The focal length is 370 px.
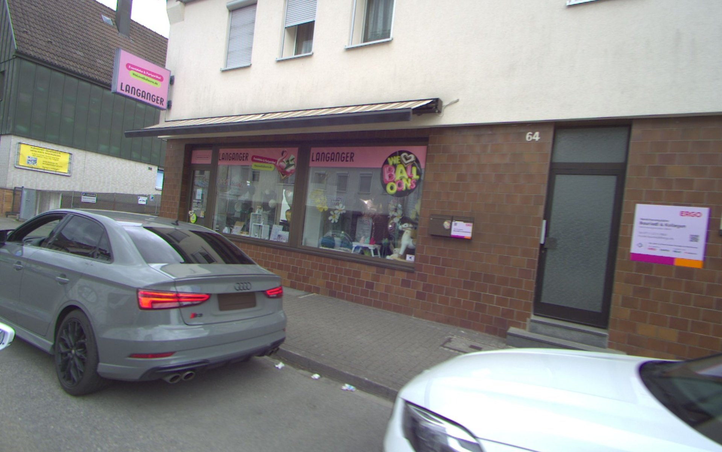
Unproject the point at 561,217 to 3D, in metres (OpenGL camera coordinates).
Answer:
(2.89, 0.25, -5.40)

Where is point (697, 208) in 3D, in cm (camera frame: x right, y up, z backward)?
(401, 32, -445)

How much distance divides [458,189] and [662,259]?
9.05 ft

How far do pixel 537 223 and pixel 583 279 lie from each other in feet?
3.23

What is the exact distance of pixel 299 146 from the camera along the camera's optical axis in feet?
25.8

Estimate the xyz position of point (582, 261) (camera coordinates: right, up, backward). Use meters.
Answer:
(3.11, -0.35, -5.25)

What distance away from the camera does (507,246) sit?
5539mm

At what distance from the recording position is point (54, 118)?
16.8 m

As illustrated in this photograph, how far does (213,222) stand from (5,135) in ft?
46.6

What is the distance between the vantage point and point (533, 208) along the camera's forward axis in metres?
5.36

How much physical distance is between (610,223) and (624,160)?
840 millimetres

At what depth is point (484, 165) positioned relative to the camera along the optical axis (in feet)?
18.9

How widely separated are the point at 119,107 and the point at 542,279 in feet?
72.3

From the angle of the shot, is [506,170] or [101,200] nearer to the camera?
[506,170]

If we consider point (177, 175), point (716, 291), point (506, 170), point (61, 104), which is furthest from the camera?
point (61, 104)

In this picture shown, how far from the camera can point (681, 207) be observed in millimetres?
4532

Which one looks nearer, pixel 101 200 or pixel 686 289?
pixel 686 289

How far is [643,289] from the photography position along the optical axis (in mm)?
4691

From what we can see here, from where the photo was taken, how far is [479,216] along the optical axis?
5.76 meters

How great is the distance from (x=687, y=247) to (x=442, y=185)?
3210mm

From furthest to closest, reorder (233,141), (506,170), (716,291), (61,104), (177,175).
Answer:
(61,104) → (177,175) → (233,141) → (506,170) → (716,291)

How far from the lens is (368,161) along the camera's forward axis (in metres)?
7.01
